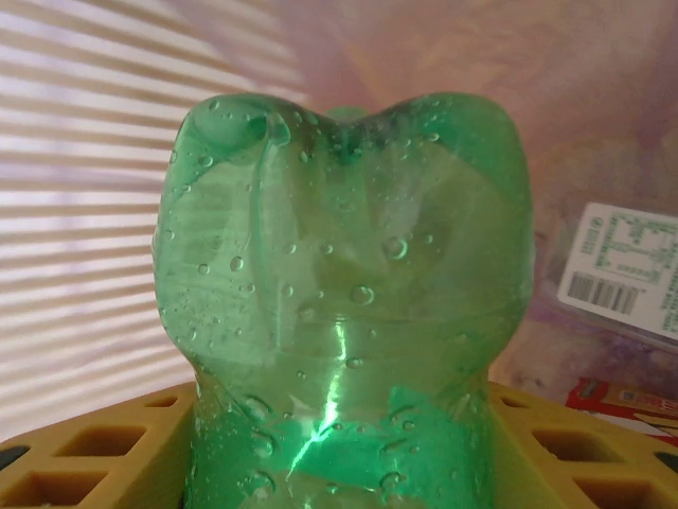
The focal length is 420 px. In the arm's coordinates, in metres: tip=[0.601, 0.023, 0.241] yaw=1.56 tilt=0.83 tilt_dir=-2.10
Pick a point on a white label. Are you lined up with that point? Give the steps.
White label: at (620, 270)
Going straight down, the gripper lands at: (568, 296)
Gap right in the image ≈ 0.021 m
Gap up in the image ≈ 0.015 m
Image right, in the arm's axes = (cos(yaw), sin(yaw)) = (cos(1.56), sin(1.56)) = (0.011, 1.000)
Image up, in the arm's axes = (-sin(yaw), cos(yaw)) = (-1.000, 0.011)
Move = gap right × image right + gap up × image up = 0.021 × (0.011, 1.000) + 0.015 × (-1.000, 0.011) = (-0.015, 0.021) m
Target = tip + move = (0.601, 0.023) + (-0.015, 0.021) = (0.586, 0.044) m
Distance to move = √((-0.015)² + 0.021²) = 0.026 m
Lined up (within 0.02 m)? 0.026 ≥ 0.02, so no
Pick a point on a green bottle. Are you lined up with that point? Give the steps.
Green bottle: at (344, 308)
Going straight down, the gripper lands at: (568, 296)
Gap right in the image ≈ 0.017 m, after correcting for the viewing angle (in raw pixels, the point is left of the landing spot)
Gap up in the image ≈ 0.027 m, after correcting for the viewing angle (in raw pixels, the point is below the landing spot)
Image right, in the arm's axes = (cos(yaw), sin(yaw)) = (cos(1.56), sin(1.56)) = (0.011, 1.000)
Image up, in the arm's axes = (-sin(yaw), cos(yaw)) = (-1.000, 0.011)
Move = gap right × image right + gap up × image up = 0.017 × (0.011, 1.000) + 0.027 × (-1.000, 0.011) = (-0.027, 0.017) m
Target = tip + move = (0.601, 0.023) + (-0.027, 0.017) = (0.574, 0.040) m
Distance to move = √((-0.027)² + 0.017²) = 0.032 m
Lined up (within 0.02 m)? 0.032 ≥ 0.02, so no
